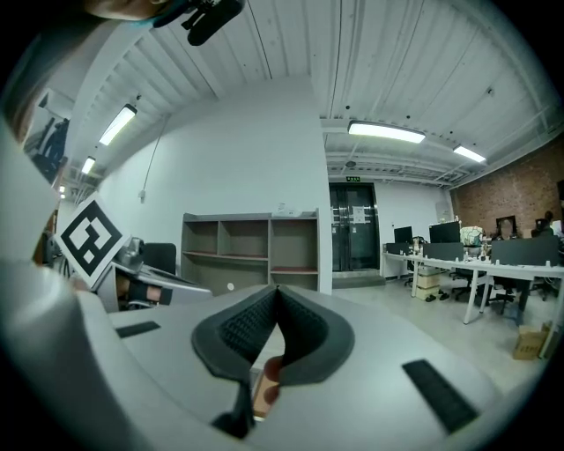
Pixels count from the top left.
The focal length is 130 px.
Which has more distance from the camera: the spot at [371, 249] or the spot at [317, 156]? spot at [371, 249]
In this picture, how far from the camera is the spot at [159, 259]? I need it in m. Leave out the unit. 0.672
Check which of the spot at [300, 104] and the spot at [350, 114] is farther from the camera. spot at [350, 114]
